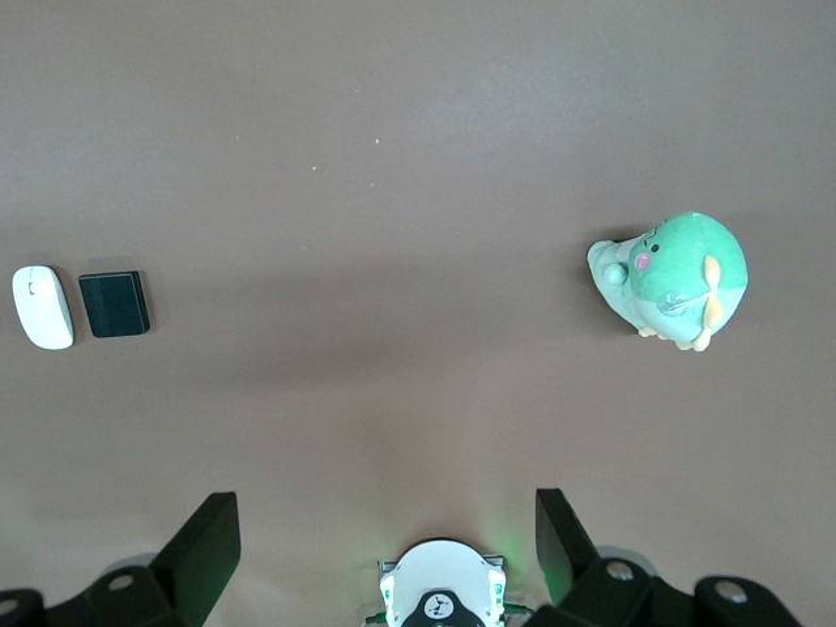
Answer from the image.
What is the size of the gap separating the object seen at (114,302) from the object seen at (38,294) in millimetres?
31
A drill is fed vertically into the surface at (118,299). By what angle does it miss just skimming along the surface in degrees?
87
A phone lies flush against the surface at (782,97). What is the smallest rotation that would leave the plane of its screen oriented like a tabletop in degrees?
0
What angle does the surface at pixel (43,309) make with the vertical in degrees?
86
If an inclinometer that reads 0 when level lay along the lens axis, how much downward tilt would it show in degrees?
74
